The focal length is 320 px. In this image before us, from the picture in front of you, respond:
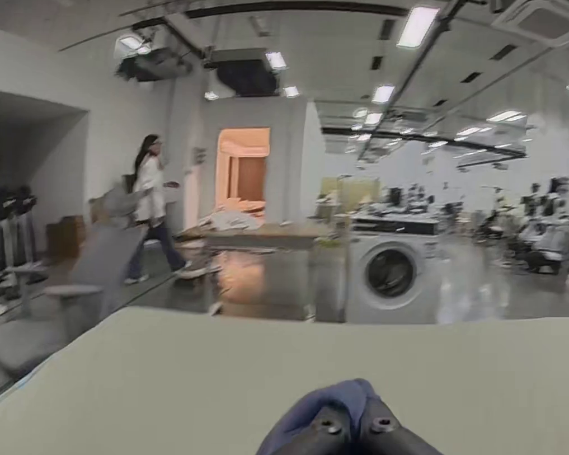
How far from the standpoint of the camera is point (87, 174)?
473.3 centimetres

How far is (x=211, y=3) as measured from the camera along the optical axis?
5591 millimetres

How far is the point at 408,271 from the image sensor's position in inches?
82.97

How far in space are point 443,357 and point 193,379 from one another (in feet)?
2.183

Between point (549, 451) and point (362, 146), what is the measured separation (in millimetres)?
8039

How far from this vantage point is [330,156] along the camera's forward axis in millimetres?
8053

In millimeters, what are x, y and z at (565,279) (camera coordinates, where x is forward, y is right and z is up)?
(3440, 4208, -694)

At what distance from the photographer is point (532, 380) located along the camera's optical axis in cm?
56.1

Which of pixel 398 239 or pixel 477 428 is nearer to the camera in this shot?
pixel 477 428

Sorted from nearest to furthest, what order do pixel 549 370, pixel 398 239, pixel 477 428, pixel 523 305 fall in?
pixel 477 428, pixel 549 370, pixel 398 239, pixel 523 305

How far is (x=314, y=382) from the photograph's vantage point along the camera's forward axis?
0.674 metres

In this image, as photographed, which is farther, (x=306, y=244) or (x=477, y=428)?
(x=306, y=244)

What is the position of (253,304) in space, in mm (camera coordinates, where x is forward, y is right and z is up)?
(2775, -286, -677)

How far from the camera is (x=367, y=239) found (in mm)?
2024

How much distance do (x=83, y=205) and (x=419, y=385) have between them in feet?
18.352

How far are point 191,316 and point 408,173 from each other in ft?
24.030

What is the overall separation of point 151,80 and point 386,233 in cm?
641.6

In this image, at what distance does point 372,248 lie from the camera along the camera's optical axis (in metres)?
2.024

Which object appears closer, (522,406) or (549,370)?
(522,406)

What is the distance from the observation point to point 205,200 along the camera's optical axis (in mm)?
7341

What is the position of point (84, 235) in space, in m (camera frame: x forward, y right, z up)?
(4.772, -3.400, -0.036)

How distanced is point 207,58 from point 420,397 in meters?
6.654

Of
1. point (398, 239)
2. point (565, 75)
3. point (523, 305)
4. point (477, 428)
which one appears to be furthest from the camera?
point (565, 75)
